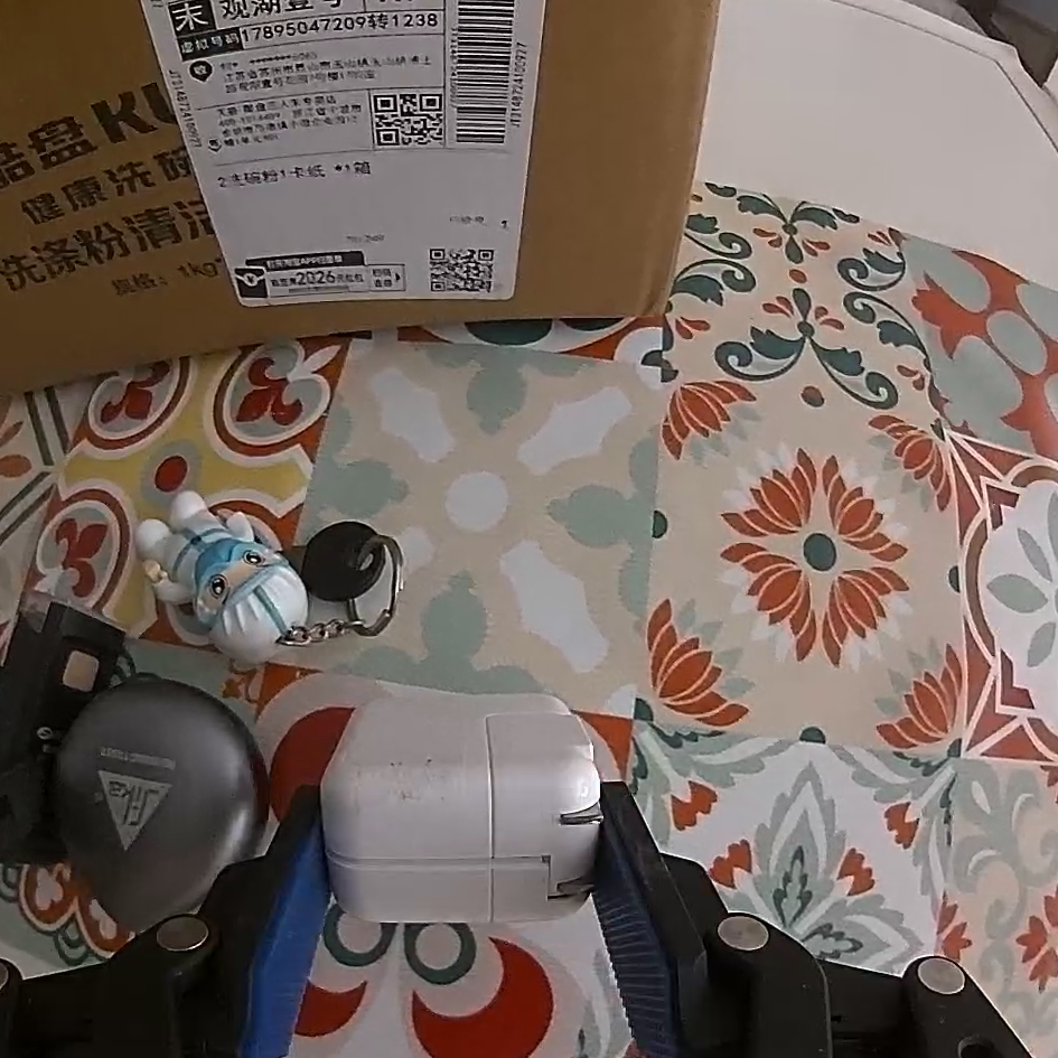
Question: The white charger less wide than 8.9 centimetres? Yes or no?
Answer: yes

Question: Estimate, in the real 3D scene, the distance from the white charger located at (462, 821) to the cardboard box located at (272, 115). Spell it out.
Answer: fourteen centimetres

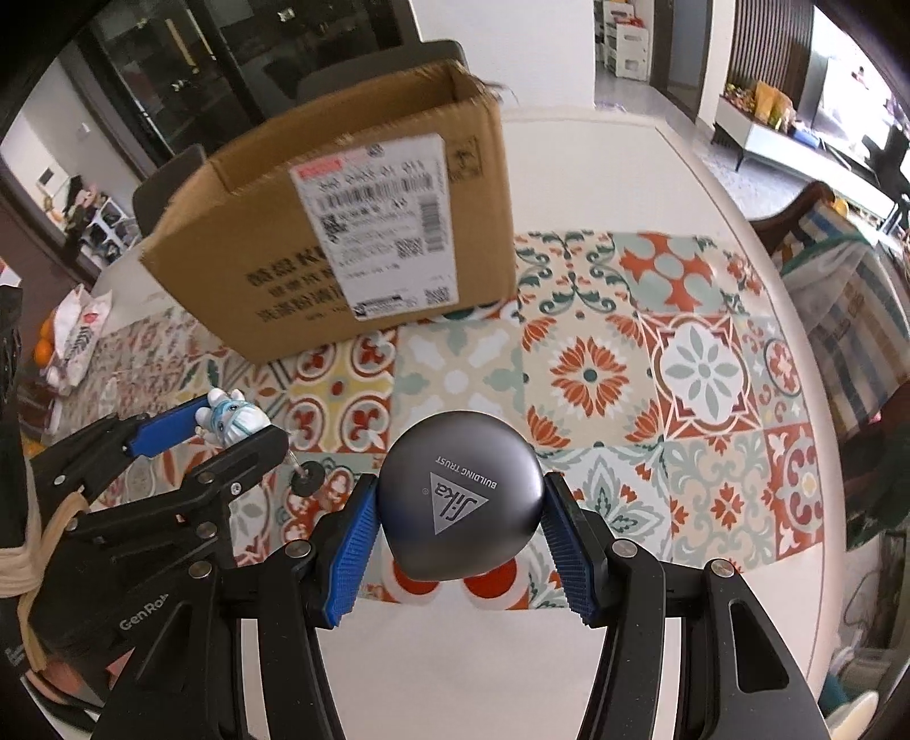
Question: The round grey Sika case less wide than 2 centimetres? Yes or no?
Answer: no

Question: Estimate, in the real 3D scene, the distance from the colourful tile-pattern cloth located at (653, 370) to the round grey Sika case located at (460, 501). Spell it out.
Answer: nineteen centimetres

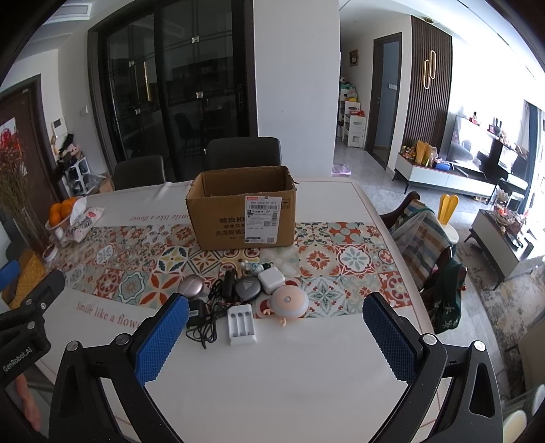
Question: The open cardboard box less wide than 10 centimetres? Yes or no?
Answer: no

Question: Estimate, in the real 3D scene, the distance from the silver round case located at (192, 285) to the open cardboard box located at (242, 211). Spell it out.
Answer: nineteen centimetres

